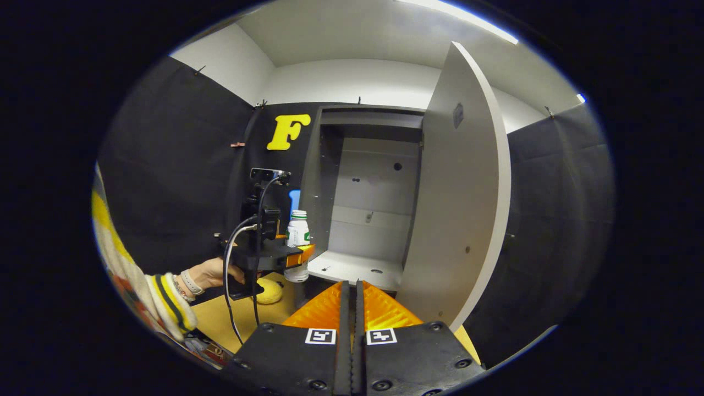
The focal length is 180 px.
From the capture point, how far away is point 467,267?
0.405 feet

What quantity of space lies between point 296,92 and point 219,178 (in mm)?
1011

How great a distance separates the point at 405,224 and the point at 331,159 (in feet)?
1.310

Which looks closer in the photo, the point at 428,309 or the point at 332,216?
the point at 428,309

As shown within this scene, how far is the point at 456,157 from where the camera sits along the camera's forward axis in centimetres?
19.6

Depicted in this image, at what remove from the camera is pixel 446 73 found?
20.0 cm

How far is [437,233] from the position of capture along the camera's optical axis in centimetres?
23.8

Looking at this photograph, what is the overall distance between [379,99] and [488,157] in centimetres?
128.3

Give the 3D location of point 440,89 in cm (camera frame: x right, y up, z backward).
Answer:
(15.7, 22.1, -25.1)

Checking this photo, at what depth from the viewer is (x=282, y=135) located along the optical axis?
97.8 centimetres

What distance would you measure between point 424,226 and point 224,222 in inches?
44.68

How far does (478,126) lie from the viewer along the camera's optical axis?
131 mm

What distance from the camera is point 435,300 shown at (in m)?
0.167

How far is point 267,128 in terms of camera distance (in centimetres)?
100.3

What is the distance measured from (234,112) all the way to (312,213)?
105.6 centimetres

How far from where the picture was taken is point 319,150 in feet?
1.771

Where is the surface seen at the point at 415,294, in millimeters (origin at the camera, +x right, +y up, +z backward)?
(105, -201, -258)

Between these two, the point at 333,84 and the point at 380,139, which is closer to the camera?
the point at 380,139

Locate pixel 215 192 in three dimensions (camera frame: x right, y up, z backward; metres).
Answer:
(-0.853, 0.012, -0.850)

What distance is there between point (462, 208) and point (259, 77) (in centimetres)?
192.9

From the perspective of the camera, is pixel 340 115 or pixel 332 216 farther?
pixel 332 216

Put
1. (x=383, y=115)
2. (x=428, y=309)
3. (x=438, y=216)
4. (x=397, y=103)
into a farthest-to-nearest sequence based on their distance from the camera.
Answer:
(x=397, y=103)
(x=383, y=115)
(x=438, y=216)
(x=428, y=309)

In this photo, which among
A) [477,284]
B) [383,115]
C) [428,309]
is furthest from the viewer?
[383,115]
